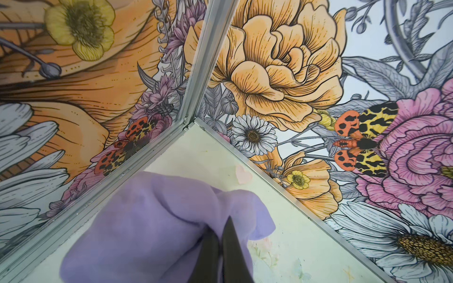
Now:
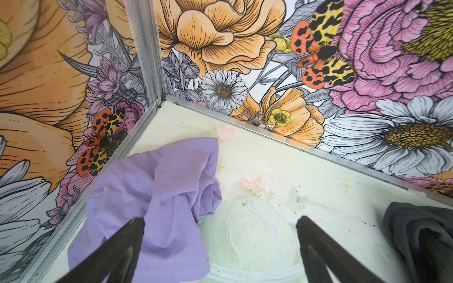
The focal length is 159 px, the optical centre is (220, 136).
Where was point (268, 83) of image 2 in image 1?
[300, 147]
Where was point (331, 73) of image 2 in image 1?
[364, 162]
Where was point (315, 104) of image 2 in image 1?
[338, 182]
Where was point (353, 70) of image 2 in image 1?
[386, 168]
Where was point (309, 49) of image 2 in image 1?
[351, 135]
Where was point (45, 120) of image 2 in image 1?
[97, 117]
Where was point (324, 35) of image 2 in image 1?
[370, 129]
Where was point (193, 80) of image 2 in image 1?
[228, 115]
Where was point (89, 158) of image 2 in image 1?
[110, 159]
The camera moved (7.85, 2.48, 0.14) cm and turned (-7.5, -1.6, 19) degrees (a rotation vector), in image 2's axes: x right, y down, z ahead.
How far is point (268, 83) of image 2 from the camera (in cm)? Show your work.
Same point in image 1: (300, 147)
Lens distortion: small
With the camera's turn undone = (300, 147) rotated by (7.5, 1.6, -19) degrees = (302, 98)
Shift in x = 302 - 268 = 34 px
Pixels from centre = 302 - 220 = 82 px
Depth = (focal length · move right - pixels from centre · move ahead) / shift = (159 · 7.85 - 82 · 0.14) / 34 = (1248.15 - 11.48) / 34 = 1236.67 / 34 = 36.4 cm
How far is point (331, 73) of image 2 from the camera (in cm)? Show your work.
Same point in image 1: (364, 162)
Lens distortion: small
With the camera's turn undone = (364, 162) rotated by (7.5, 1.6, -19) degrees = (370, 91)
Shift in x = 370 - 331 = 39 px
Pixels from centre = 370 - 220 = 150 px
Depth = (focal length · move right - pixels from centre · move ahead) / shift = (159 · 7.85 - 150 · 0.14) / 39 = (1248.15 - 21) / 39 = 1227.15 / 39 = 31.5 cm
